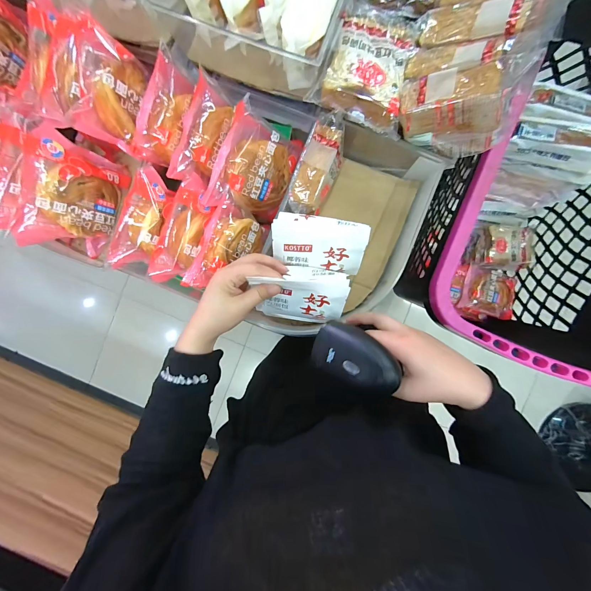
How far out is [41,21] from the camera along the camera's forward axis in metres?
0.342

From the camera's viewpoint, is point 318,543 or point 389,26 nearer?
point 318,543

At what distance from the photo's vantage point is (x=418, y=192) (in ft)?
1.432

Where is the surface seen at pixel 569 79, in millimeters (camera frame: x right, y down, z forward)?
(534, -421, 550)

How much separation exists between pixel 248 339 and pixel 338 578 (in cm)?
115.4

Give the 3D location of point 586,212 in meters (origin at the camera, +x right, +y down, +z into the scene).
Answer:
(0.654, -0.186, 0.634)

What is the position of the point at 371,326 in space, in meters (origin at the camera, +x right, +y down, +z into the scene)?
(0.088, 0.036, 0.327)

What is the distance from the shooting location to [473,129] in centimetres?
33.6

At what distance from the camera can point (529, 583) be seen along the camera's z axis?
0.550 ft

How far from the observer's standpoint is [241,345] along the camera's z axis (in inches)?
50.59

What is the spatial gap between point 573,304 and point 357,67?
2.082 feet

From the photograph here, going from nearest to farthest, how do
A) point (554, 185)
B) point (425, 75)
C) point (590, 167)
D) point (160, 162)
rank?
point (425, 75)
point (160, 162)
point (590, 167)
point (554, 185)

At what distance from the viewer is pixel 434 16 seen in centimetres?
32.3

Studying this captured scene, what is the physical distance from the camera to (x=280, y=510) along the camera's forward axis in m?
0.210

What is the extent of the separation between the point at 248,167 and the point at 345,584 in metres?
0.400

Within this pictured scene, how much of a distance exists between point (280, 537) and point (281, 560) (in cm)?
1.3

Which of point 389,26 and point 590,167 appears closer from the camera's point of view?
point 389,26

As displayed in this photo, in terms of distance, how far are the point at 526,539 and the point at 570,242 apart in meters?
0.720

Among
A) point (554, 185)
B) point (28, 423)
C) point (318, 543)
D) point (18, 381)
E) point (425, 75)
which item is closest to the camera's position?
point (318, 543)

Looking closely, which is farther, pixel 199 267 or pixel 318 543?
pixel 199 267

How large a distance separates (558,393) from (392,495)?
4.748 ft

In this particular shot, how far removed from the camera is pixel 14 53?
38.7 cm

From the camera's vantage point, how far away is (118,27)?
37.4cm
